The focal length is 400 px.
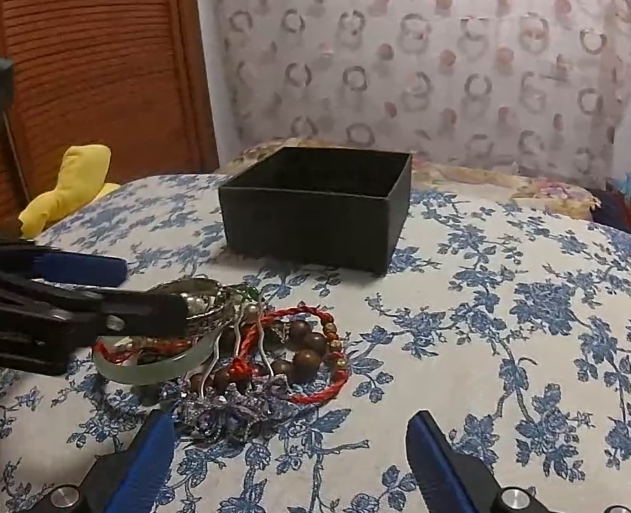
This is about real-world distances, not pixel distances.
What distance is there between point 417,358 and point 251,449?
100 mm

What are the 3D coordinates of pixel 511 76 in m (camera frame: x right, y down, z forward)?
(1.006, -0.956, 1.721)

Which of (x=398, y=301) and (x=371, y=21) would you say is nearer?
(x=398, y=301)

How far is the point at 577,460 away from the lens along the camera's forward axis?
0.136 meters

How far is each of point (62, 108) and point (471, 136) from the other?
1.869 meters

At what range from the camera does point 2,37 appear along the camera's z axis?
60.2 cm

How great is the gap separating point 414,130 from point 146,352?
210.3cm

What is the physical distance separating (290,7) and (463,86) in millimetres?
1013

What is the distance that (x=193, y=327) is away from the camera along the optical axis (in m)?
0.198

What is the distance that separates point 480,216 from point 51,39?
3.435 feet

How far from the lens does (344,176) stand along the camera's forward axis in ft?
1.246

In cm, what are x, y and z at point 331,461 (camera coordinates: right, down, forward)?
(0.8, 8.6, 15.2)

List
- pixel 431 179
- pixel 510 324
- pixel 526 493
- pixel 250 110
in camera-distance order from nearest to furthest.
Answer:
pixel 526 493 → pixel 510 324 → pixel 431 179 → pixel 250 110

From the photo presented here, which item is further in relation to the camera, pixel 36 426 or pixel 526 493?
pixel 36 426

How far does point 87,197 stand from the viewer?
0.676m

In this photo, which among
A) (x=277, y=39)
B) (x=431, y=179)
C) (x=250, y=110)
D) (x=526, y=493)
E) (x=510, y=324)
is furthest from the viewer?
(x=250, y=110)

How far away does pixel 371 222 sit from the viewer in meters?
0.261

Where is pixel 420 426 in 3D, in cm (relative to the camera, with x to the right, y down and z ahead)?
(3.1, 4.7, 10.3)

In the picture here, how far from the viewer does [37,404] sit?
0.178 metres

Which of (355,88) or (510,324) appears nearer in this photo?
(510,324)

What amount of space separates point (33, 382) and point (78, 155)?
58.4 cm

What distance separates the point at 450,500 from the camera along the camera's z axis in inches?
2.95

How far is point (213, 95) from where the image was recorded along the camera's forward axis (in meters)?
2.273
